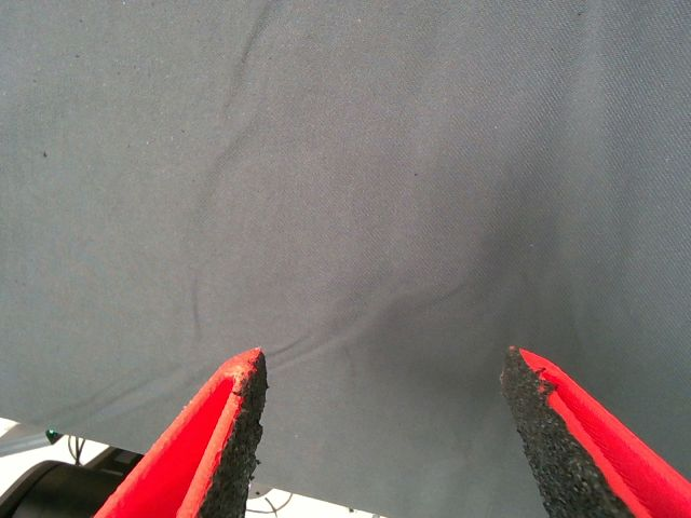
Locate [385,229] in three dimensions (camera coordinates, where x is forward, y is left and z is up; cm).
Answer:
(18.0, -1.6, 1.6)

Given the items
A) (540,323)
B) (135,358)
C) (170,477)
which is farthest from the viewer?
(135,358)

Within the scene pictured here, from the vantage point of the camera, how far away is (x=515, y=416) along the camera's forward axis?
3.69 inches

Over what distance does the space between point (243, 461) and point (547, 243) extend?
0.150 metres

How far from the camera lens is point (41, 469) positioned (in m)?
0.491

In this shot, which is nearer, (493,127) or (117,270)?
(493,127)

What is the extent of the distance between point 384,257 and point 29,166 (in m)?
0.165

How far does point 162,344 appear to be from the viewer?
0.206 m

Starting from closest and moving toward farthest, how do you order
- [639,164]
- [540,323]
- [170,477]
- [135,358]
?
1. [170,477]
2. [639,164]
3. [540,323]
4. [135,358]

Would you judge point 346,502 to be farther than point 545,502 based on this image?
Yes

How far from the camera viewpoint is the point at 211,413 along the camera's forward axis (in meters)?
0.075

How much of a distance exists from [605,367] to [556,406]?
13.8cm

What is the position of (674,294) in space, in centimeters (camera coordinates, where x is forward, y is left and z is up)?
(17.7, -14.0, -1.2)

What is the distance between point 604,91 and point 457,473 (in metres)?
0.187

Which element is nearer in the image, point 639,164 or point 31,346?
point 639,164

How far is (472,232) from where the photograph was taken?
6.96 inches

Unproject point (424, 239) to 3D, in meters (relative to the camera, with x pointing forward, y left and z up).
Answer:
(0.179, -0.033, 0.012)

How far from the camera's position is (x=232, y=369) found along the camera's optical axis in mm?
83

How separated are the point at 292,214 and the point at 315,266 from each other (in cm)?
2.5

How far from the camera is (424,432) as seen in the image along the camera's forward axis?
20.7 centimetres

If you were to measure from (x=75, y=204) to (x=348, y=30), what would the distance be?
14.3 centimetres

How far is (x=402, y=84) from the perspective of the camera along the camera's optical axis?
163 mm

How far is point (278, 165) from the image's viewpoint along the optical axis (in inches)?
6.93
